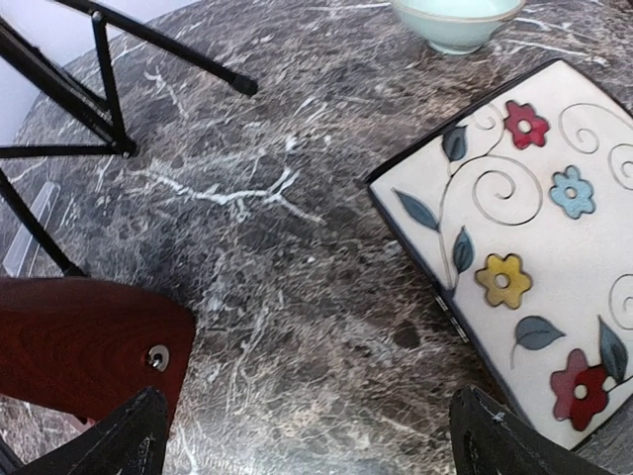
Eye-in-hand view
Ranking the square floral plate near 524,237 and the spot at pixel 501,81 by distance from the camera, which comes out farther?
spot at pixel 501,81
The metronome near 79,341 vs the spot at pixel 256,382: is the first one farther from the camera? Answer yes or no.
no
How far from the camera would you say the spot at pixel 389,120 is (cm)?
24.4
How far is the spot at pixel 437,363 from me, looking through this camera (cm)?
17.6
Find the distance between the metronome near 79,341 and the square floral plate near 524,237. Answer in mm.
262
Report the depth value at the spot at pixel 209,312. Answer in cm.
23.3
